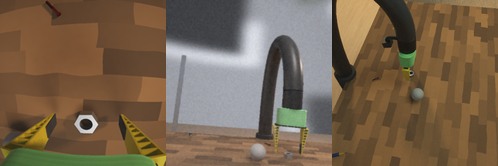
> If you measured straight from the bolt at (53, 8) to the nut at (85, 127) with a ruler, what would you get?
Approx. 157 millimetres.
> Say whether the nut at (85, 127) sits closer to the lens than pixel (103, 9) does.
Nope.
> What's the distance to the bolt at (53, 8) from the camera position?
Approx. 138 millimetres.
